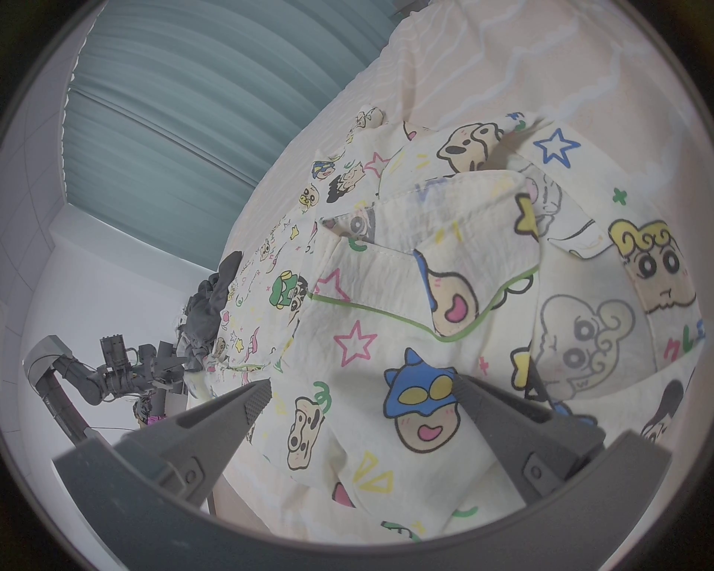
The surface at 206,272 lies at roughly 7 feet from the camera.
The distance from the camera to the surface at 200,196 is 5 feet.
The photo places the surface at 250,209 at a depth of 3 feet.
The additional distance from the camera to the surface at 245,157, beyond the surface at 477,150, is 4 feet.
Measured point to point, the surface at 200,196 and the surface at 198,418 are 7 feet apart.
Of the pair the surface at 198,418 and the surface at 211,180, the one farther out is the surface at 211,180.
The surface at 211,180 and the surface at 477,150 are 7 feet apart.
